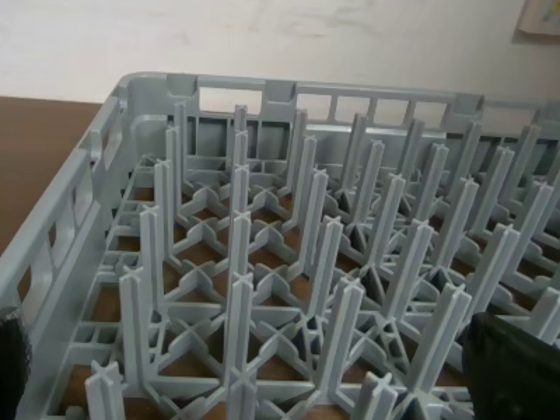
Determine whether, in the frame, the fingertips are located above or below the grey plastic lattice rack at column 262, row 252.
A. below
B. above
A.
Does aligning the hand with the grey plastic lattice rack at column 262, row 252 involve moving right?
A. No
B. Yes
B.
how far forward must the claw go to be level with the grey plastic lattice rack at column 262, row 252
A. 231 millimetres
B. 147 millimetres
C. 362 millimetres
A.
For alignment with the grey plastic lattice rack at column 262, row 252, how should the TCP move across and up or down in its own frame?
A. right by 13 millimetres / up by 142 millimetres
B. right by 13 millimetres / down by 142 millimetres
B.
